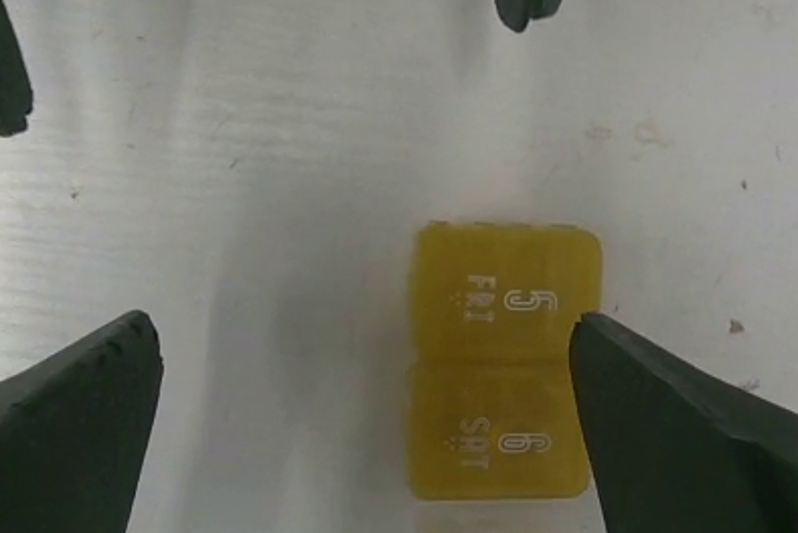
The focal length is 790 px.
**How far must the fingertips go to be at the containers located at (505,365)?**
about 3.4 cm

